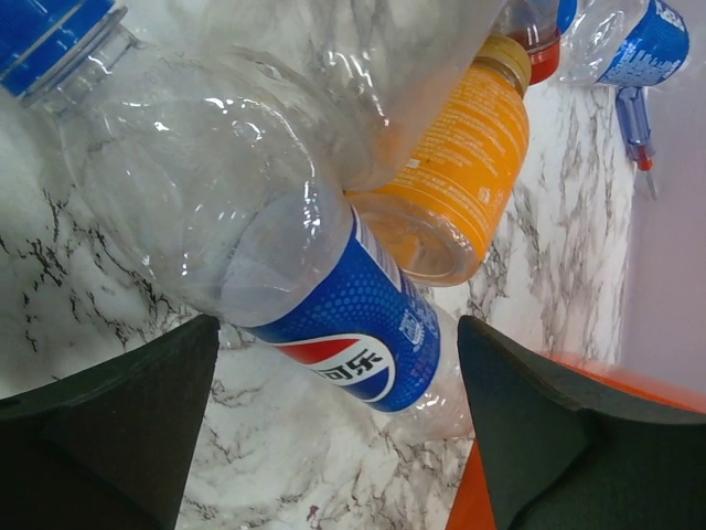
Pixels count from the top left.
1. Toward the orange-tinted bottle in the image: is the blue label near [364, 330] moved up or down?
A) down
B) up
B)
2. Assuming the gripper does not move, does the orange-tinted bottle need to slide leftward to line up with it?
A) Yes
B) No
A)
3. After the gripper moves 80 millimeters in its pointing direction, are the fingertips beyond the point level with the orange-tinted bottle?
A) No
B) Yes
B)
